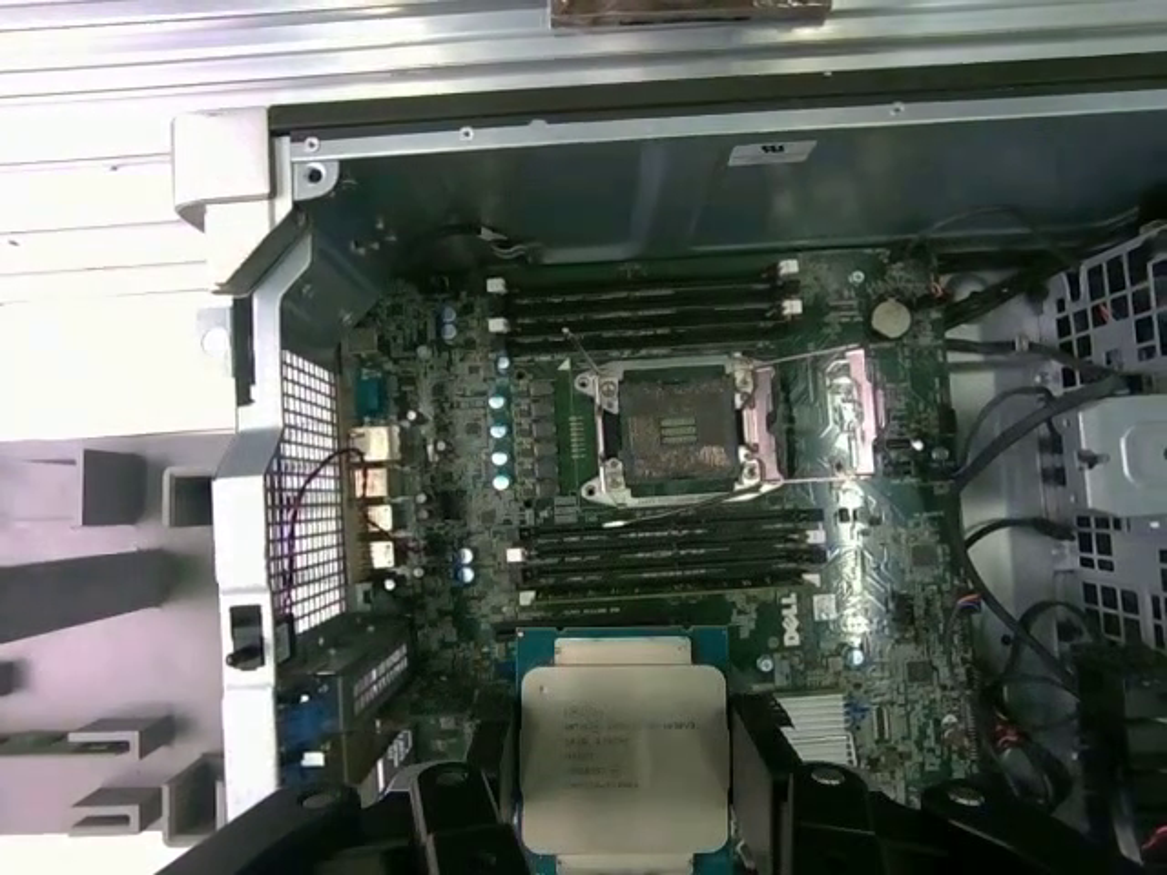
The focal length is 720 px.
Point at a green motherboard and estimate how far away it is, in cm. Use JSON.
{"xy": [695, 442], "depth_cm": 37.1}
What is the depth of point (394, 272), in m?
0.37
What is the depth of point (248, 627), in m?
0.22
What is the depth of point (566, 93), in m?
0.23
